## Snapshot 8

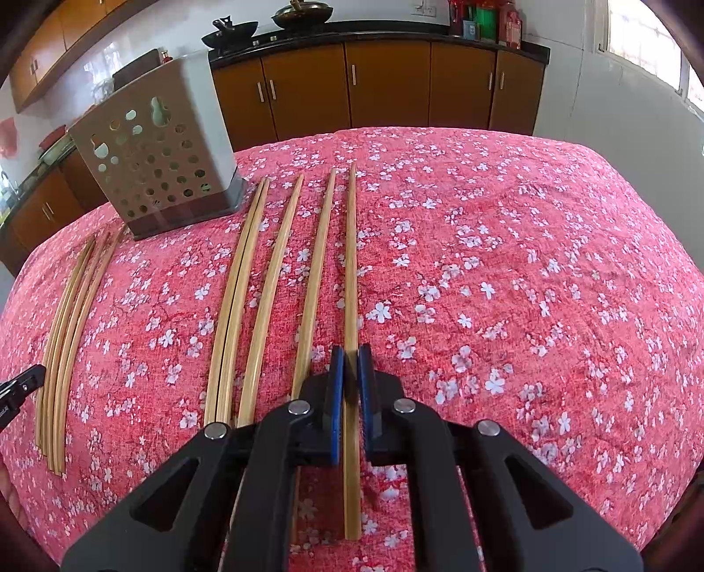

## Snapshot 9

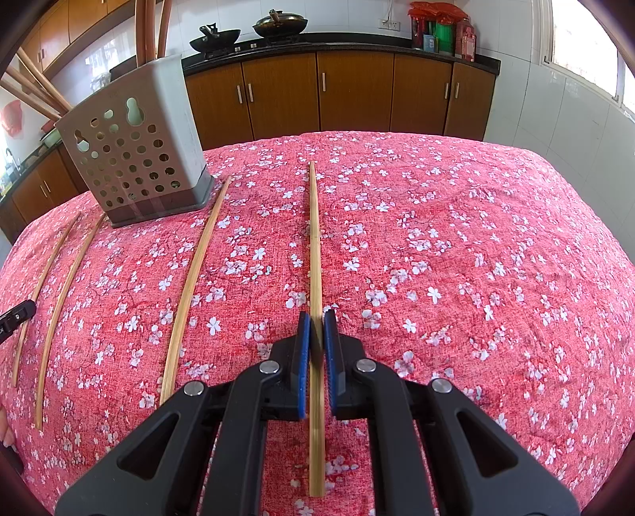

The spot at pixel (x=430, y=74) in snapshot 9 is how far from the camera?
Its depth is about 98.7 cm.
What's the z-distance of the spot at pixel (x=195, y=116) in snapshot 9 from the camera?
It's about 106.7 cm away.
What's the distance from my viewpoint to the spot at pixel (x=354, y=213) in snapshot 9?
Roughly 19.0 cm from the viewpoint.
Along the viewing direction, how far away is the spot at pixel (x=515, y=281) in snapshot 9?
Its depth is about 13.6 cm.
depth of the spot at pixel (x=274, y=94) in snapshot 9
It's roughly 106.2 cm from the lens.
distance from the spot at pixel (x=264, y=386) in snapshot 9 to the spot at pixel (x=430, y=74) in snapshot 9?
Estimated: 156.3 cm.
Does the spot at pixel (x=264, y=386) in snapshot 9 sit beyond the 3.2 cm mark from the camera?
Yes
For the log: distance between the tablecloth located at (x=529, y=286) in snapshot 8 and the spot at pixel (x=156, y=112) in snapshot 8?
roughly 27.9 cm
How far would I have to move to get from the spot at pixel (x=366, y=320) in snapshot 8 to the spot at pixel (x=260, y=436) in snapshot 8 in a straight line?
The distance is about 8.8 cm.
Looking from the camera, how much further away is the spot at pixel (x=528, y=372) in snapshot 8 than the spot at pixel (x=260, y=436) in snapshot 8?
4.9 cm behind.
